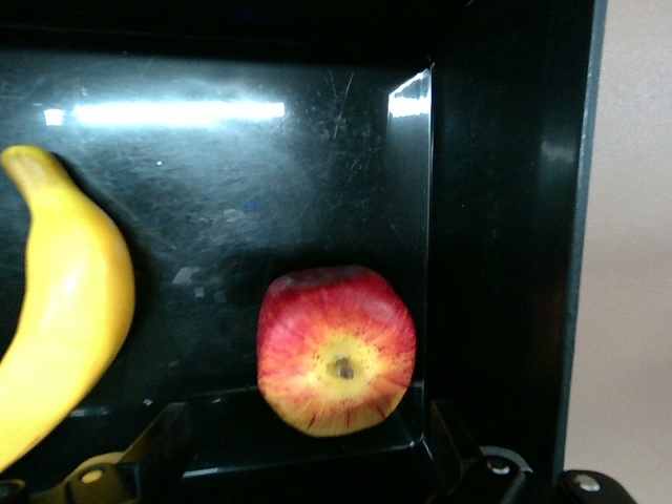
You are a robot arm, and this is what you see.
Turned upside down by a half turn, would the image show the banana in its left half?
no
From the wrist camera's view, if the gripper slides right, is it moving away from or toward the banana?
away from
